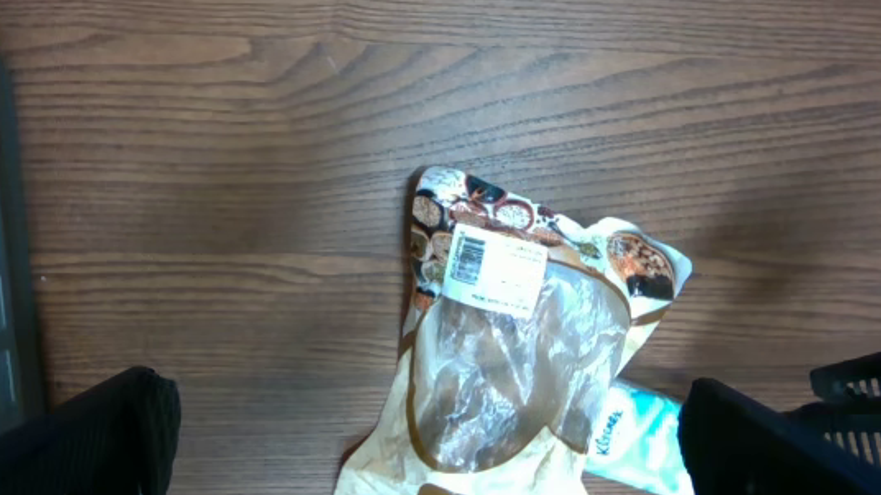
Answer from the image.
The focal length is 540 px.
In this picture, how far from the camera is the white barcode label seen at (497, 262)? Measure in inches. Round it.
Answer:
11 inches
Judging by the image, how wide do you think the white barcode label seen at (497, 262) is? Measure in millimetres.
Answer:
48 millimetres
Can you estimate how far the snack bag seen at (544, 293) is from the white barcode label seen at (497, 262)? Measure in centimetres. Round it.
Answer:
3 centimetres
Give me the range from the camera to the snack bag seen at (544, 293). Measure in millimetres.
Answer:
271 millimetres
